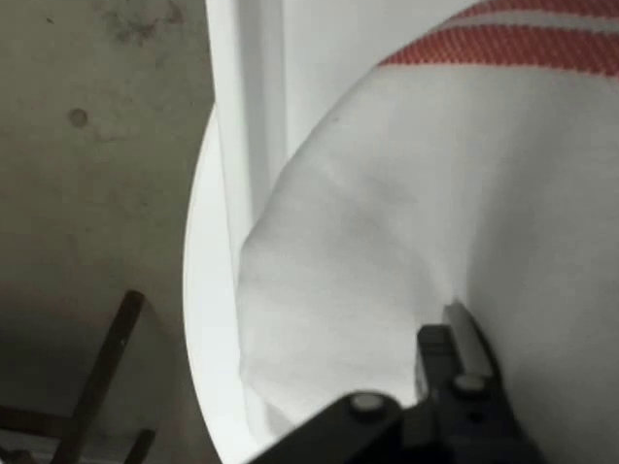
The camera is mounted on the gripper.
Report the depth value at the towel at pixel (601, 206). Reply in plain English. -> About 4.9 inches from the camera.
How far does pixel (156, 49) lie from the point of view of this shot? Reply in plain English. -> It's about 45.3 inches away.
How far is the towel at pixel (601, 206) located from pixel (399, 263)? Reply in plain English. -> Around 2.1 inches.
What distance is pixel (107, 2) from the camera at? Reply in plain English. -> 44.1 inches from the camera.
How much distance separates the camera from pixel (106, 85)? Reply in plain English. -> Maybe 47.5 inches.
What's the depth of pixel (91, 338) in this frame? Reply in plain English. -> The camera is 61.9 inches from pixel (91, 338).
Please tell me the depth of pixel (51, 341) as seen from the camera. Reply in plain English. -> Approximately 63.0 inches.
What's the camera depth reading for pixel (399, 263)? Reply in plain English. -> 6.6 inches from the camera.
